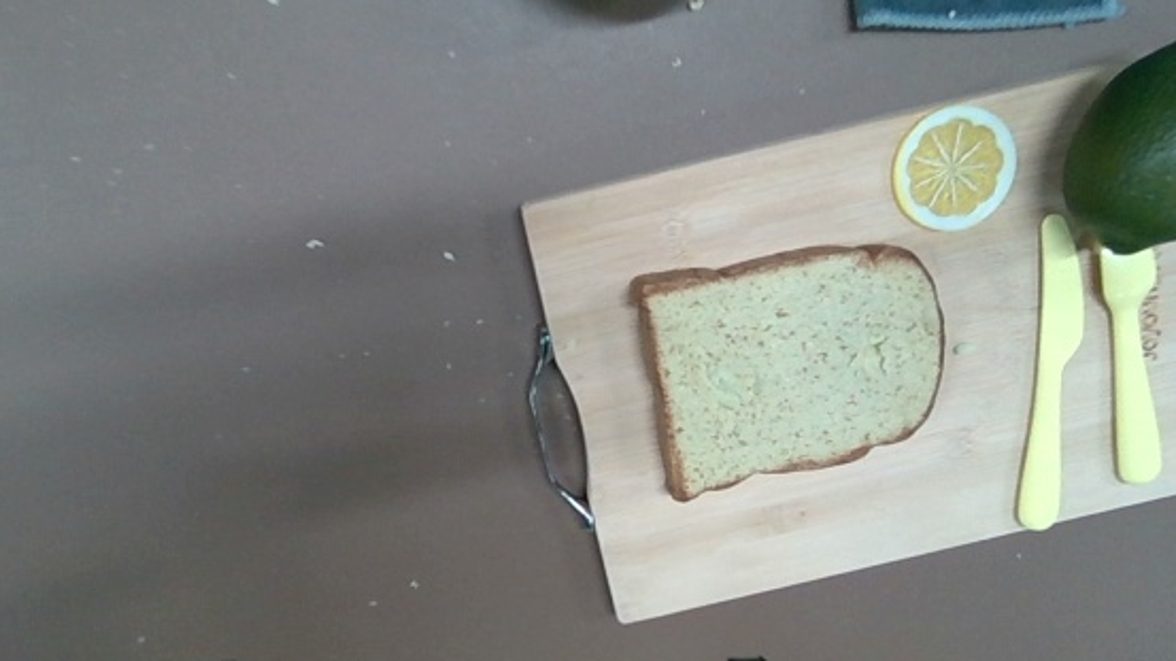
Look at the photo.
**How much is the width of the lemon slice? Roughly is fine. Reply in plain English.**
My estimate is 6 centimetres.

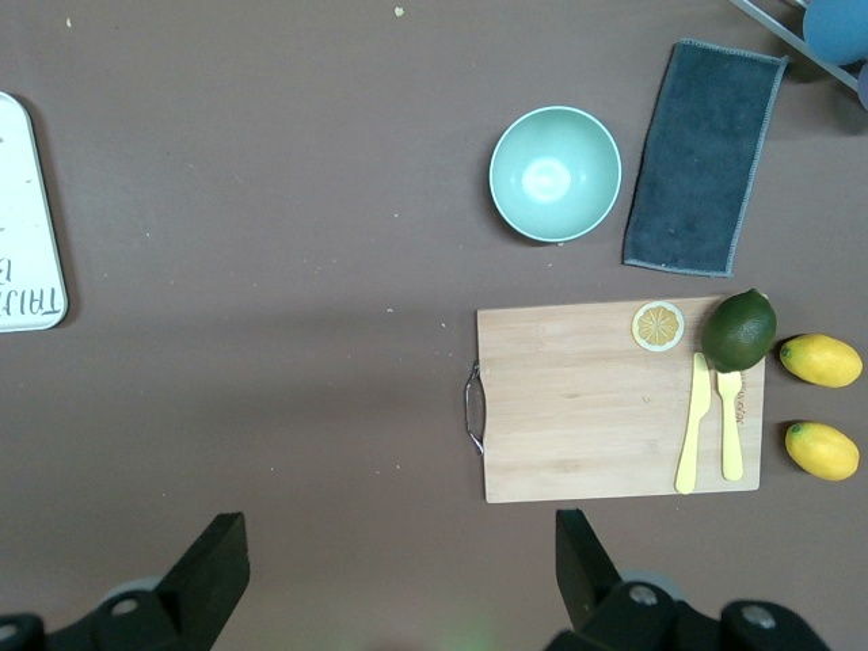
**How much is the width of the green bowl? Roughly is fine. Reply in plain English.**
My estimate is 13 centimetres.

